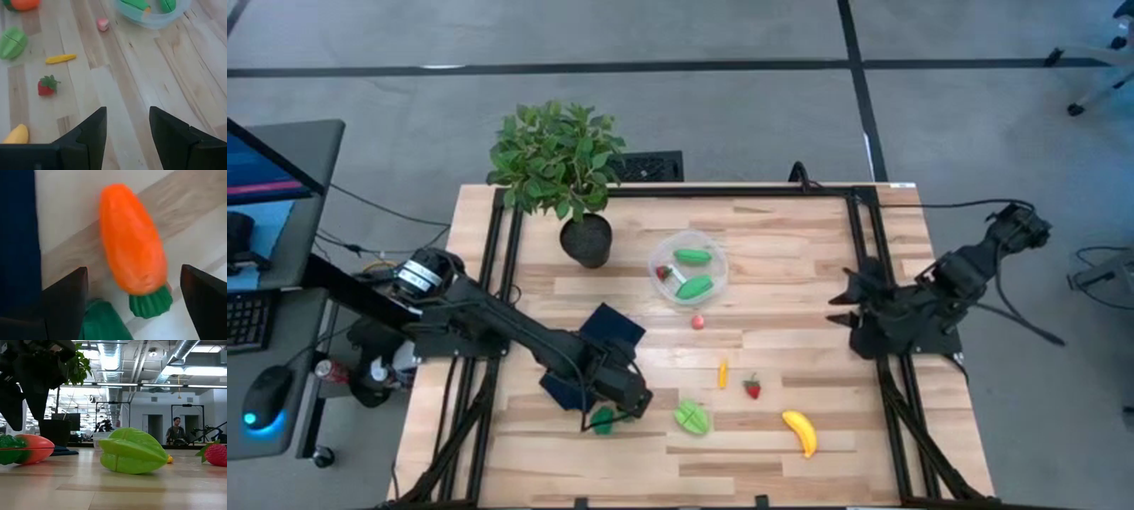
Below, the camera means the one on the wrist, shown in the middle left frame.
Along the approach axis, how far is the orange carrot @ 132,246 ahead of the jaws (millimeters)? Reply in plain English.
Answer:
To be level with the orange carrot @ 132,246, the gripper must still advance 18 millimeters.
